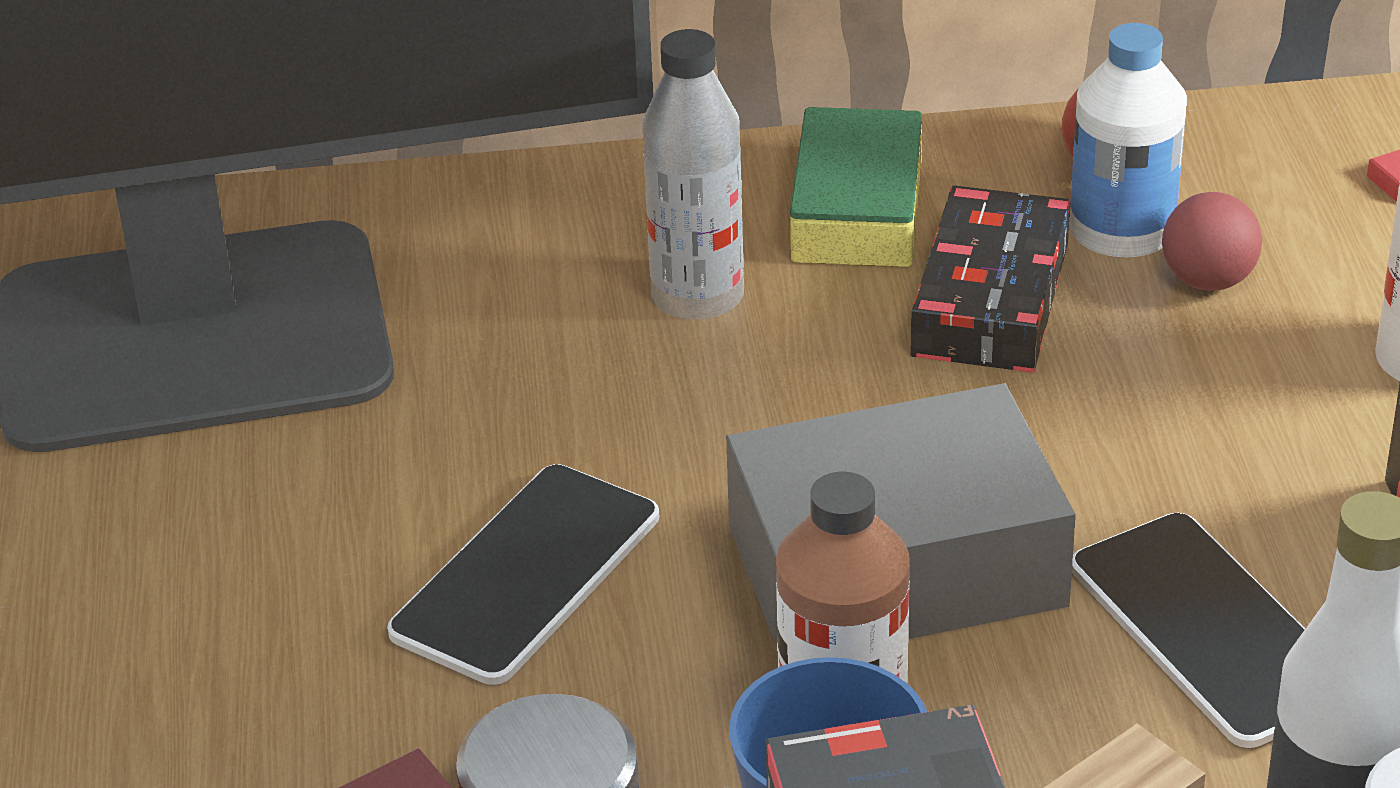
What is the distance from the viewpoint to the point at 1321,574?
1516mm

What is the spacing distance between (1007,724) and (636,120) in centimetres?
59.4

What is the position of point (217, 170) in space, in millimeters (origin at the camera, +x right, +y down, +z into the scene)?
(-266, -123, 1628)

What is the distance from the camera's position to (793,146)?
1831mm

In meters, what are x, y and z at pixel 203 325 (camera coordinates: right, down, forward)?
(-0.285, -0.039, 1.692)

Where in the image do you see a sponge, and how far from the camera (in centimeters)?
[856, 187], 172.8 centimeters

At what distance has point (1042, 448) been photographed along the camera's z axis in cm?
160.0

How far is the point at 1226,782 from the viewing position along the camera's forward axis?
1406mm

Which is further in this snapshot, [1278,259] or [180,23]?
[1278,259]

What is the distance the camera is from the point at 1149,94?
1673 millimetres

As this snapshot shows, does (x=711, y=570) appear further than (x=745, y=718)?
Yes

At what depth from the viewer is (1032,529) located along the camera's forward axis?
1.46m

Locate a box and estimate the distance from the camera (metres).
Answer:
(990,279), 1.663 metres

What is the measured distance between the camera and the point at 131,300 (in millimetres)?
1712

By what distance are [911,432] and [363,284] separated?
0.38m

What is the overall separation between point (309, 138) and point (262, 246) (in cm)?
14.1

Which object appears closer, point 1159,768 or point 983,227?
point 1159,768

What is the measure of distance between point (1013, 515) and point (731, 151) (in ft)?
0.97

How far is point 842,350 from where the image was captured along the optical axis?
1.67 meters
